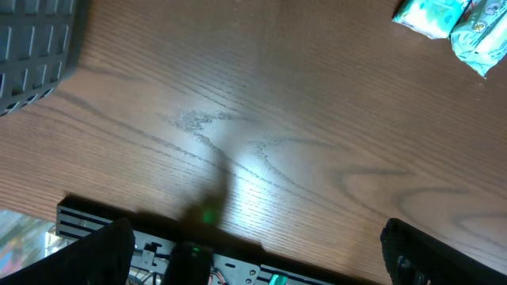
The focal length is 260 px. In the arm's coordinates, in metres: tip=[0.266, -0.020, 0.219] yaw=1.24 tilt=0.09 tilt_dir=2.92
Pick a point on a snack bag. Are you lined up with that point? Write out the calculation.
Snack bag: pixel (430, 16)
Where the gripper would land: (257, 101)
Offset right in the picture ≈ 0.165 m
Offset up in the picture ≈ 0.094 m
Picture right, in the arm's axes = (cos(yaw), sin(yaw)) = (cos(1.24), sin(1.24)) = (0.325, 0.946)
Picture up, in the arm's axes = (-sin(yaw), cos(yaw)) = (-0.946, 0.325)
Move = offset right × picture right + offset up × picture up = 0.165 × (0.325, 0.946) + 0.094 × (-0.946, 0.325) = (-0.035, 0.187) m
Goal = tip + move = (0.266, -0.020) + (-0.035, 0.187) = (0.231, 0.167) m
Distance to move = √((-0.035)² + 0.187²) = 0.190 m
Lined up (within 0.02 m)? 0.190 ≥ 0.02, so no
